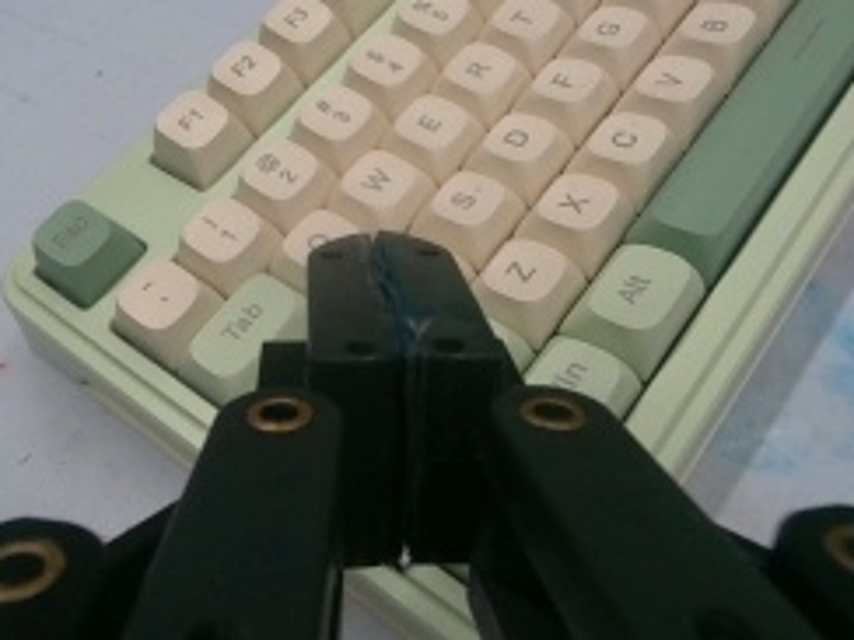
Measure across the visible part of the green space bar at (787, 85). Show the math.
True size ≈ 1.7 cm
Edges: (757, 64), (828, 114)
Apparent size = sqrt((828 - 757)^2 + (114 - 64)^2) = 87 px
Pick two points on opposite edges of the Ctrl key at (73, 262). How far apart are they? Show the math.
True size ≈ 1.9 cm
Edges: (54, 289), (106, 219)
Apparent size = sqrt((106 - 54)^2 + (289 - 219)^2) = 87 px
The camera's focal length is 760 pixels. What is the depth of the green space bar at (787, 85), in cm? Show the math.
Distance = focal length * true size / apparent size = 760 * 1.7 / 87 = 14.9 cm
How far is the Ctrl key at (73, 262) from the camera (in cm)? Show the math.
Distance = focal length * true size / apparent size = 760 * 1.9 / 87 = 16.6 cm
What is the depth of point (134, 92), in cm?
24.8
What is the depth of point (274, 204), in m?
0.159
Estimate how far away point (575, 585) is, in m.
0.061
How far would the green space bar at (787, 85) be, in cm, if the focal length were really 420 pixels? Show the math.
Distance = focal length * true size / apparent size = 420 * 1.7 / 87 = 8.2 cm
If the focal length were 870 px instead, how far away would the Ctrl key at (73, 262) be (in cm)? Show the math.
Distance = focal length * true size / apparent size = 870 * 1.9 / 87 = 19.0 cm
